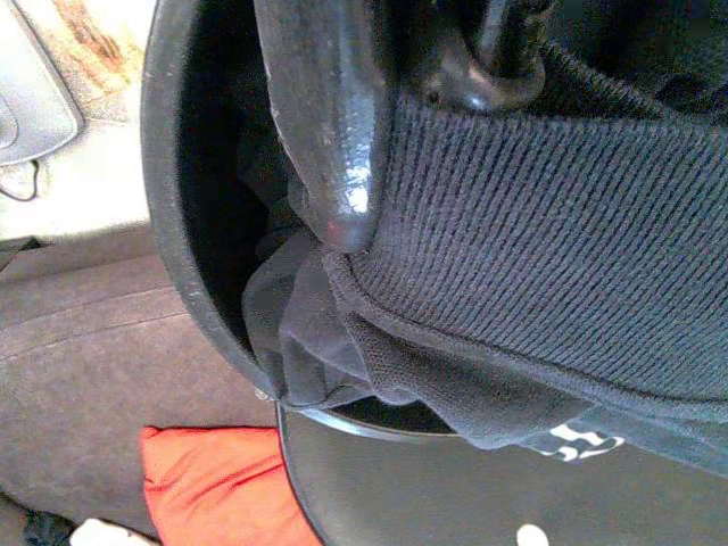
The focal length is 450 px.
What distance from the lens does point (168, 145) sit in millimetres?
127

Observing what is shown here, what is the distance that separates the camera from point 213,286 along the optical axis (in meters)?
0.165

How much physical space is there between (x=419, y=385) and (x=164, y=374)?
550mm

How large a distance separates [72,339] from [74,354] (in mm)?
18

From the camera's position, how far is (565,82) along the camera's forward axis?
62 millimetres

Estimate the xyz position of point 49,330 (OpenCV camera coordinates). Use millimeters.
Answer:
(-390, 65, 562)

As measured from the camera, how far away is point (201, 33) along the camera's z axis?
0.113m

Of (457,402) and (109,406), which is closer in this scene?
(457,402)

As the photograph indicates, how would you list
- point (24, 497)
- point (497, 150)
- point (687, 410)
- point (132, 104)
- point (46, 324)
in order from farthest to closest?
point (132, 104) → point (24, 497) → point (46, 324) → point (687, 410) → point (497, 150)

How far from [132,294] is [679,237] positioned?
619mm

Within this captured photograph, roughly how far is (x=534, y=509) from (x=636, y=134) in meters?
0.284

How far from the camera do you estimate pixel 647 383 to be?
0.271 ft

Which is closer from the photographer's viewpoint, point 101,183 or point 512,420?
point 512,420

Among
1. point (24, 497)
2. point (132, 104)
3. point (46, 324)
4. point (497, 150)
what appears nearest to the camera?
point (497, 150)

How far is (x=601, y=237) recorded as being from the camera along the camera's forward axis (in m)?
0.067

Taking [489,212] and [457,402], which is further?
[457,402]

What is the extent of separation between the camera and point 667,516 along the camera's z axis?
0.281 metres

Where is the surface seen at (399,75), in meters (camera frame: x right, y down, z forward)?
(0.005, -0.026, 0.059)

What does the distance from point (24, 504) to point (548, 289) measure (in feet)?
2.829

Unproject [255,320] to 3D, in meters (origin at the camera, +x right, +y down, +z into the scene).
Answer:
(-0.042, 0.016, 0.175)

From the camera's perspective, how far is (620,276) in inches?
2.76

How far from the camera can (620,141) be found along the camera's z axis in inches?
2.37

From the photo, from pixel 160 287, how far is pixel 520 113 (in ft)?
1.948
